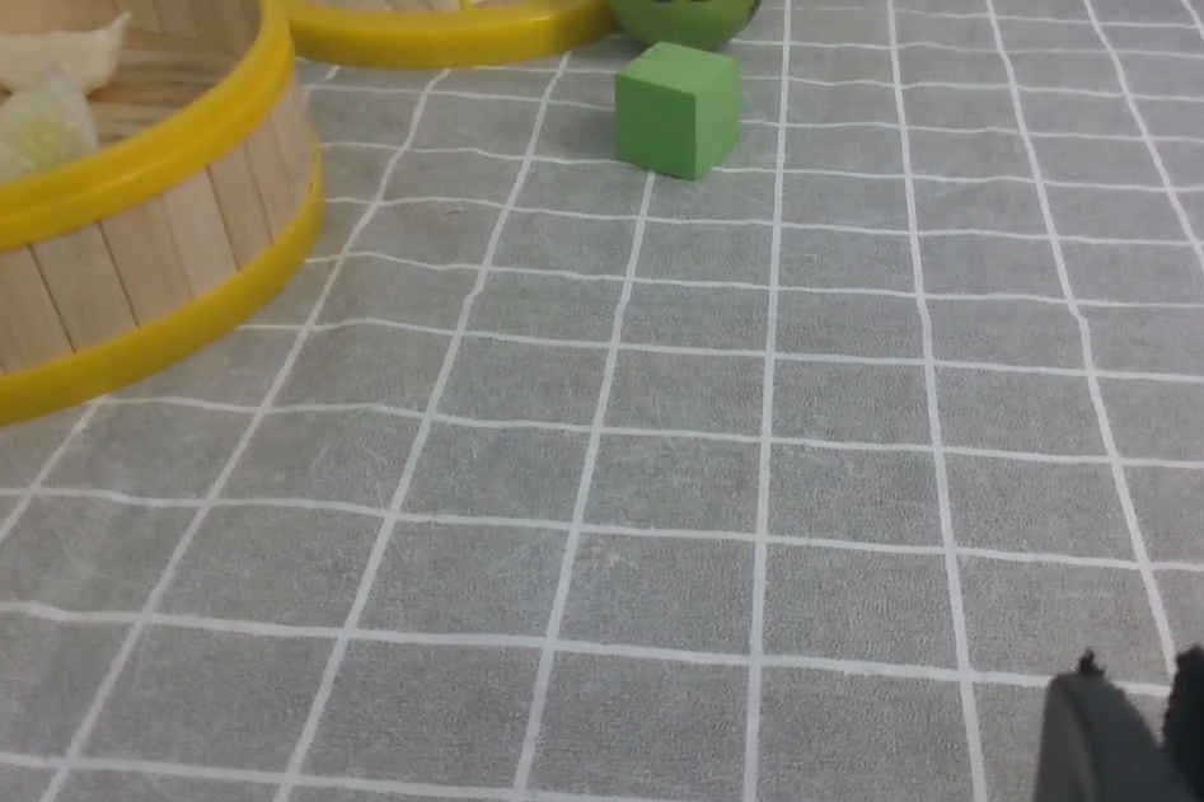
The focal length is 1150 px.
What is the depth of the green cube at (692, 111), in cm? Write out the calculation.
Physical span ≈ 4.8 cm
Endpoints: (616, 108), (739, 113)
Span in pixels = √((739 - 616)² + (113 - 108)²) = 123 px
Distance = focal length · physical span / span in pixels = 1150 · 4.8 / 123 = 44.9 cm
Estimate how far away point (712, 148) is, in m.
0.444
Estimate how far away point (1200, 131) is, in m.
0.473
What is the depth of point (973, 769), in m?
0.253
